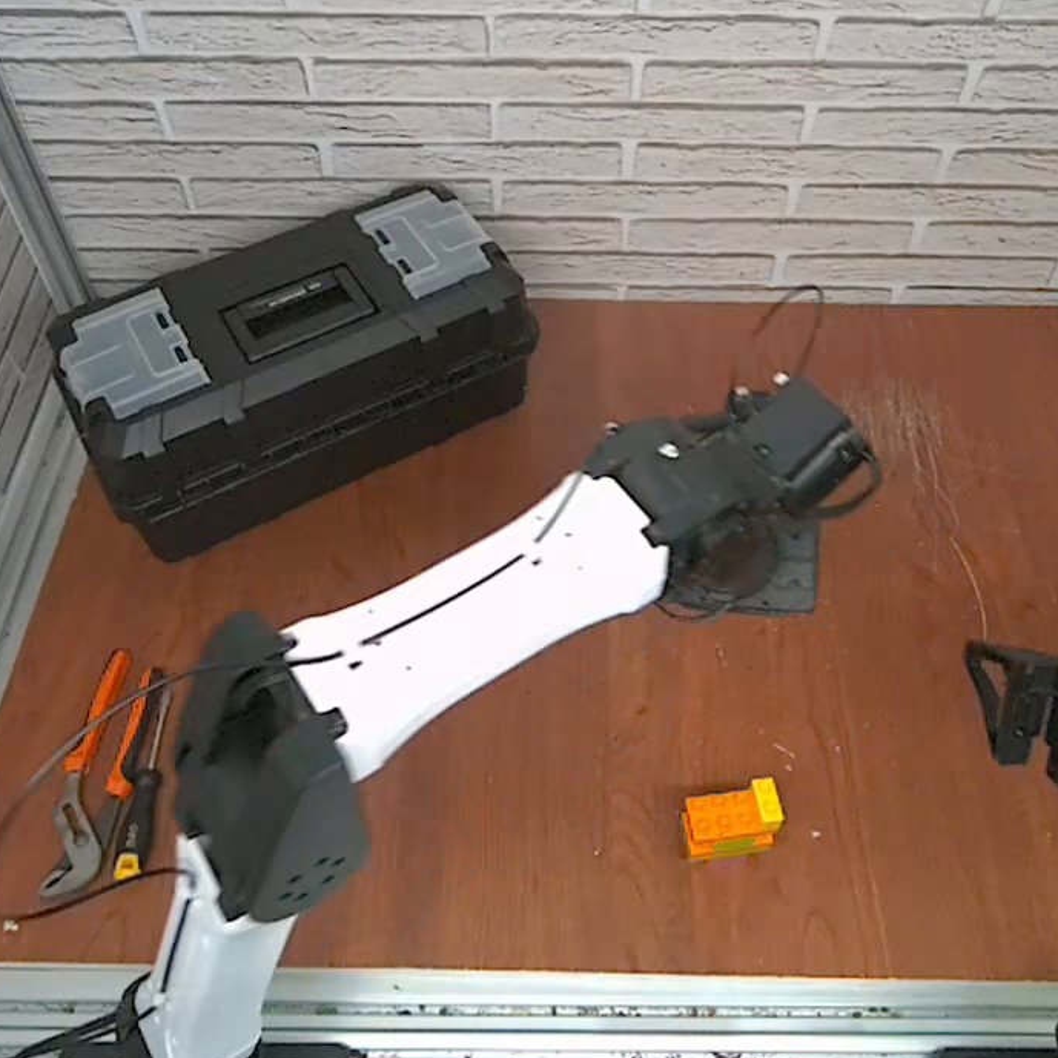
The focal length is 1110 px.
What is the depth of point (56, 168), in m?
1.119
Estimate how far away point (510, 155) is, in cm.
111.8
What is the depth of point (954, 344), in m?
1.222
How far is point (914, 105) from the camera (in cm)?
106.8
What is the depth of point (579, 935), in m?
0.828
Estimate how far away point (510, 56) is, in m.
1.028
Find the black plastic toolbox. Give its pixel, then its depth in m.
(387, 338), 0.980 m
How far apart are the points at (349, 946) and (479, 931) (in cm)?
9.7
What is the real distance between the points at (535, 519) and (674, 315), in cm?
73.1
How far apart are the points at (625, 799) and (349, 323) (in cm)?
46.7
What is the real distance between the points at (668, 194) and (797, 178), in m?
0.132
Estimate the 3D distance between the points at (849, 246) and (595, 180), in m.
0.292
